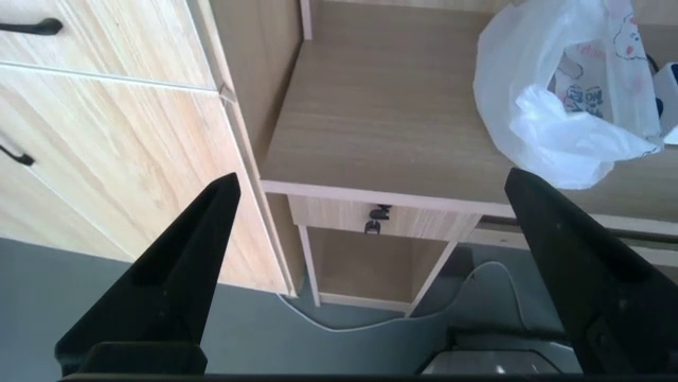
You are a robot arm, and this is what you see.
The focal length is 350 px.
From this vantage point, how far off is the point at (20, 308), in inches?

Roughly 43.2 in from the viewpoint.

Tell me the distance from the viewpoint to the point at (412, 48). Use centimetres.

I'd say 64.1 cm.

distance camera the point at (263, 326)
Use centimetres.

Somewhere near 105.8 cm.

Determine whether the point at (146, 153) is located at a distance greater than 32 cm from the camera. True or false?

True

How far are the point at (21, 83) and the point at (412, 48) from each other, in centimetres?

They're about 59.1 cm apart.

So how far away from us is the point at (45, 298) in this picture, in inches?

I'd estimate 43.8 in.

